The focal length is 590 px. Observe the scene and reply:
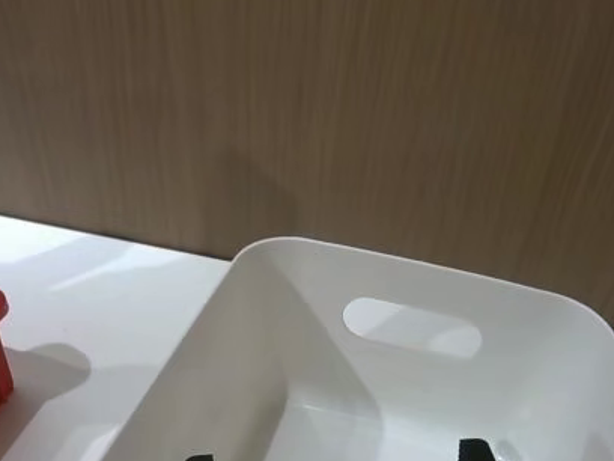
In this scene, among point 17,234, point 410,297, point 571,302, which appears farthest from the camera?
point 17,234

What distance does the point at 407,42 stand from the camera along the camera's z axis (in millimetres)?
375

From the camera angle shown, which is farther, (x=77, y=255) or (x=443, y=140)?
(x=77, y=255)

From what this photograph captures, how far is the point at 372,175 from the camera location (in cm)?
43.1

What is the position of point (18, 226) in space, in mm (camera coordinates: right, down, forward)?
(-253, -3, 528)

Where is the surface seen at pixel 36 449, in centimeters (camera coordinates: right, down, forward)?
(-15.7, 12.7, 33.7)

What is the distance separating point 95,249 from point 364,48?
0.281m

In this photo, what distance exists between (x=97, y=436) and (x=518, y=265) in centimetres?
31.5

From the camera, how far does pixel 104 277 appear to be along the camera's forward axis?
47.5 cm

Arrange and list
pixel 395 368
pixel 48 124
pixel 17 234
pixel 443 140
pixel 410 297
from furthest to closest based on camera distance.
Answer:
pixel 17 234, pixel 48 124, pixel 443 140, pixel 395 368, pixel 410 297

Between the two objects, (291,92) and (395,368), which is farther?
(291,92)

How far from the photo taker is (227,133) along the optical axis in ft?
1.450

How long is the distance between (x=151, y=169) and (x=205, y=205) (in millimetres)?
50

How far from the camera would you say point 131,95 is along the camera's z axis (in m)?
0.444

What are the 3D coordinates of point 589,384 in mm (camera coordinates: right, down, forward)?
(140, 76, 283)

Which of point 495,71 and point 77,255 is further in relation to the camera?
point 77,255

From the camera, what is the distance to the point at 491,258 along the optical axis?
443 mm

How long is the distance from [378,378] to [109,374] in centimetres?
17.8

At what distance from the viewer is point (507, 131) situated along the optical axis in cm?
38.8

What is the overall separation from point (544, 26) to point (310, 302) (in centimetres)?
20.9

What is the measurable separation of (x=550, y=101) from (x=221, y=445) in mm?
284

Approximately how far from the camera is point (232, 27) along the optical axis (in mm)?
398

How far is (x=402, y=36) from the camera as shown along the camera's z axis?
37.3 cm
